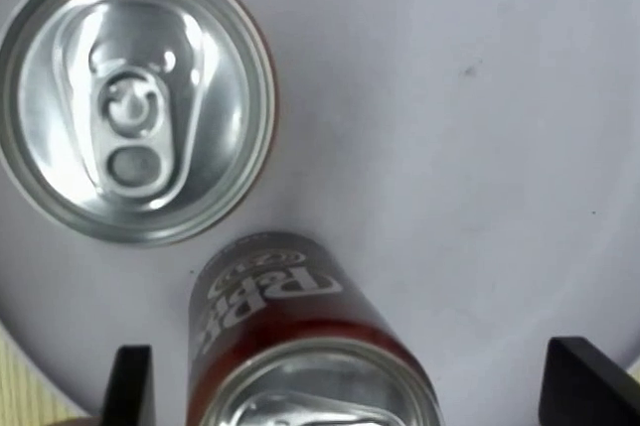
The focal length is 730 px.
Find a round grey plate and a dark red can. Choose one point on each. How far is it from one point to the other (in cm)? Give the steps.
Round grey plate: at (521, 79), depth ≈ 23.8 cm
Dark red can: at (313, 407), depth ≈ 15.2 cm
Offset across the image ≈ 12.3 cm
Depth offset = 23.8 - 15.2 = 8.6 cm
Total distance = √(offset across the image² + depth offset²) = √(12.3² + 8.6²) = 15.0 cm
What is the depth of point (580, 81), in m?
0.239
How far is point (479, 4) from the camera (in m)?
0.232
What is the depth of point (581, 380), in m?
0.141
